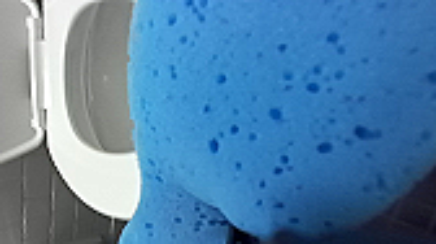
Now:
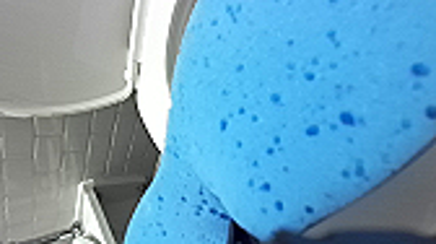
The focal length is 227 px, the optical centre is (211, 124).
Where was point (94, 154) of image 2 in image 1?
[33, 223]
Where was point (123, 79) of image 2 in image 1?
[31, 128]
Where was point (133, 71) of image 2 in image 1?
[40, 118]
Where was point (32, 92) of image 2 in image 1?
out of view
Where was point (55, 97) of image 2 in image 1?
out of view
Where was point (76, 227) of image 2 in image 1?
out of view
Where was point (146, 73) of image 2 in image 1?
[52, 116]
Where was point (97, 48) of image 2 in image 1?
out of view
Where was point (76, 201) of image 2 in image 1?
out of view
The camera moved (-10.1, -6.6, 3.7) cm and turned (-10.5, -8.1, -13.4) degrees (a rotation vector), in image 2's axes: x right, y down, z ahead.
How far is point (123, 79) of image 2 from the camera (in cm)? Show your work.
In image 1: (31, 128)
Lens distortion: small
With the camera's turn undone = (31, 128) rotated by (10.5, 8.1, 13.4) degrees = (82, 52)
Shift in x = 82 - 123 = -41 px
Pixels from centre = 82 - 211 = -129 px
Depth = (focal length × move right - pixels from centre × move ahead) / shift = (227 × (-10.1) - (-129) × 3.7) / (-41) = (-2292.7 - (-477.3)) / (-41) = -1815.4 / (-41) = 44.3 cm
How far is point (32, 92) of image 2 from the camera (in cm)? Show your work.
In image 1: out of view, so can't triangulate
Estimated depth ≈ 37.7 cm
